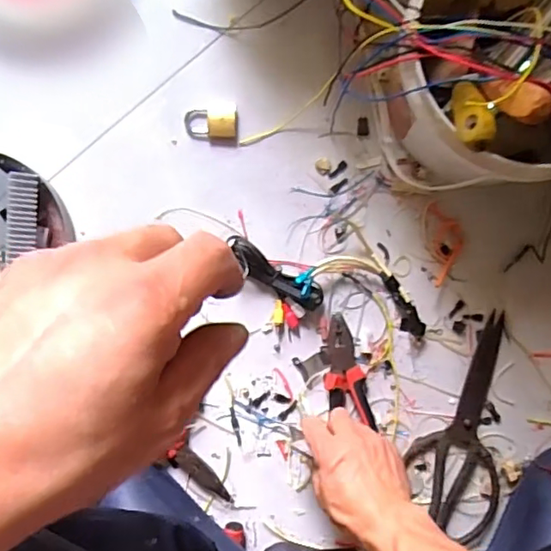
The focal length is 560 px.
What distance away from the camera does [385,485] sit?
50.4 centimetres

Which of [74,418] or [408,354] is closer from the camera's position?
[74,418]

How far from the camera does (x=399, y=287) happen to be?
0.64 metres

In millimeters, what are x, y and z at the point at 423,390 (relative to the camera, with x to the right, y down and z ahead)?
(170, 131, 645)

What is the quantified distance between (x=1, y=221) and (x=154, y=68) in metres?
0.24

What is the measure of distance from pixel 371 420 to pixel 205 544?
8.63 inches

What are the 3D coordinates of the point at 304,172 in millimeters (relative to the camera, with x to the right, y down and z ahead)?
(33, -118, 640)

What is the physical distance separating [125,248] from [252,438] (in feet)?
1.56

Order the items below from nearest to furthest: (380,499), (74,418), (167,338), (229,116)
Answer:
(74,418), (167,338), (380,499), (229,116)

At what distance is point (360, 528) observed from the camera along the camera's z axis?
0.48 metres

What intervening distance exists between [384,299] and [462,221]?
126 mm

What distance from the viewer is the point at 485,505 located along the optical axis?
2.076 ft

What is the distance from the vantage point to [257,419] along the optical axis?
635mm

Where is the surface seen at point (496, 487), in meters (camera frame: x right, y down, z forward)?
(0.248, 0.239, 0.633)

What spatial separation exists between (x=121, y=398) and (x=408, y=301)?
0.50 m

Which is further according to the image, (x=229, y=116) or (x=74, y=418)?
(x=229, y=116)

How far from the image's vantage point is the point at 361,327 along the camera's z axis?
0.64m

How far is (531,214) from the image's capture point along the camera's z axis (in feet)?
2.09

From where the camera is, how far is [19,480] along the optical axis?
0.16 meters

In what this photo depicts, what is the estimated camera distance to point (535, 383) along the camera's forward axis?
2.124 feet

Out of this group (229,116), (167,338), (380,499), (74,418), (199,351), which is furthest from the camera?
(229,116)

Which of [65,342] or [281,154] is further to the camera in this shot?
[281,154]

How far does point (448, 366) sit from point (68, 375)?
1.812 ft
